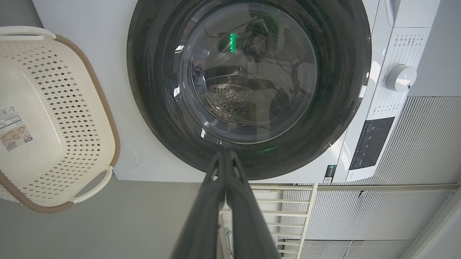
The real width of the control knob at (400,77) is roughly 5.1 cm.
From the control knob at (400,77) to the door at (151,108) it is 48.5 cm.
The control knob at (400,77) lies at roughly 30.0 cm from the camera.
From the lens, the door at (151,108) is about 37.5 cm away.
